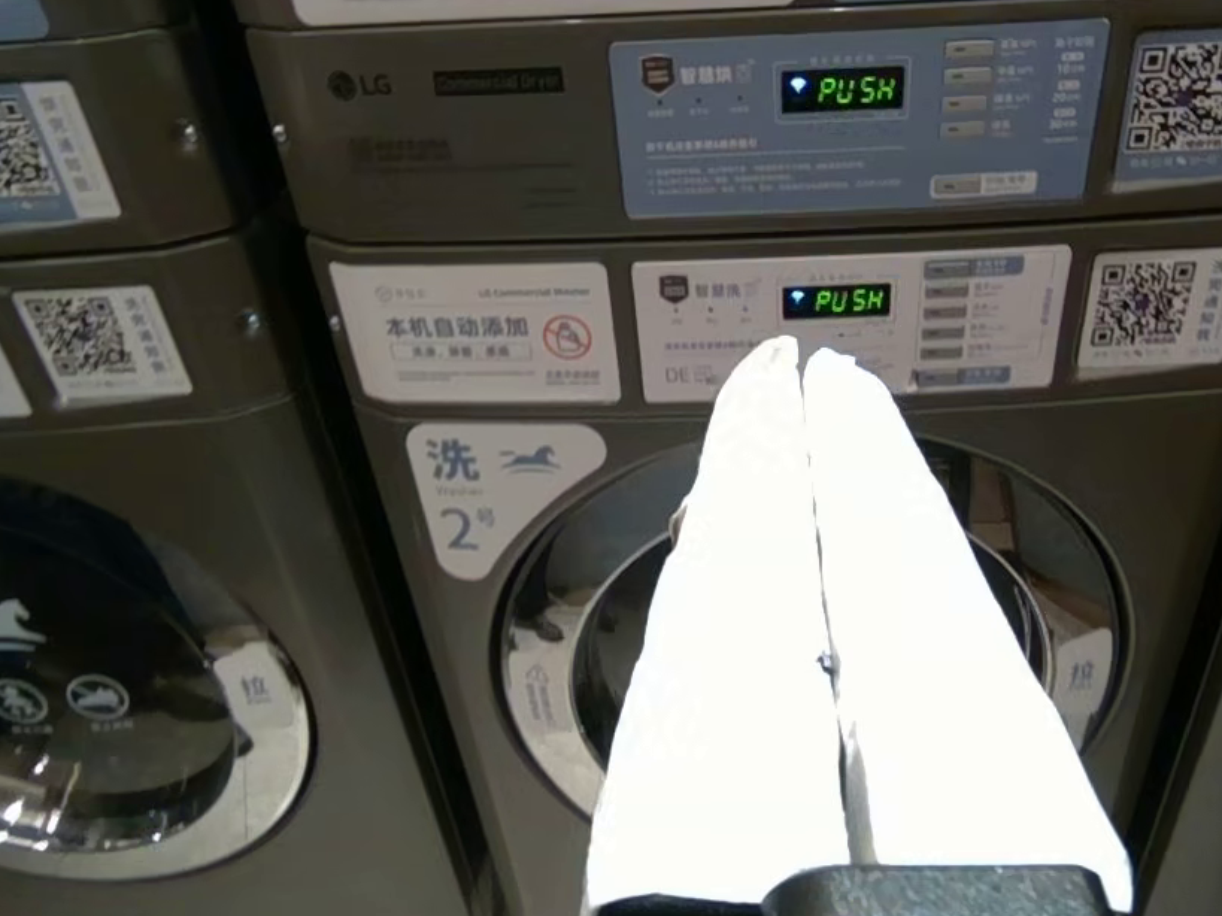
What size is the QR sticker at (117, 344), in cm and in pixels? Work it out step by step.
True span ≈ 9.6 cm
Endpoints: (36, 349), (171, 341)
Apparent span = √((171 − 36)² + (349 − 341)²) = 135 px
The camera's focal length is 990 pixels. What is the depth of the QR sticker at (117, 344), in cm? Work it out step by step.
Distance from the camera = focal length × true span / apparent span = 990 × 9.6 / 135 = 70.4 cm
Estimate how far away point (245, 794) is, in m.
0.964
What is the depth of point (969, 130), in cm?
58.0
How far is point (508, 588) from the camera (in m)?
0.805
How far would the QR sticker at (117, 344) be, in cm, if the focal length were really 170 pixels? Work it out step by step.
Distance from the camera = focal length × true span / apparent span = 170 × 9.6 / 135 = 12.1 cm
